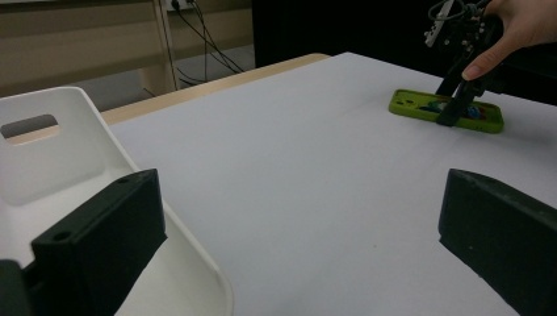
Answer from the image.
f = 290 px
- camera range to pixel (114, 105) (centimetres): 194
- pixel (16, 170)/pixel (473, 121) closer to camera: pixel (16, 170)
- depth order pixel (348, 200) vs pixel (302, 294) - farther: pixel (348, 200)
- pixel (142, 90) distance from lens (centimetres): 215
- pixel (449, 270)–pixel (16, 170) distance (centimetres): 38
